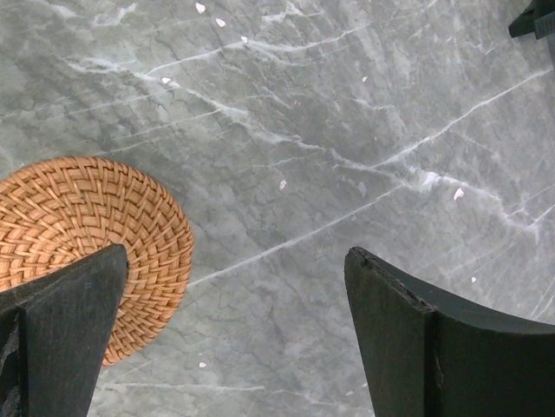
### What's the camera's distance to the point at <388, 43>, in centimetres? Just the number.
21.6

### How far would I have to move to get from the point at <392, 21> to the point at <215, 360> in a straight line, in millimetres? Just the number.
214

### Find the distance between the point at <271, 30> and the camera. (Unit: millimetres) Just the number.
182

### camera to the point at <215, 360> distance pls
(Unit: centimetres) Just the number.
20.8

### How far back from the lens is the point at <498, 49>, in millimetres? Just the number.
259

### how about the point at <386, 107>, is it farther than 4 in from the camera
Yes

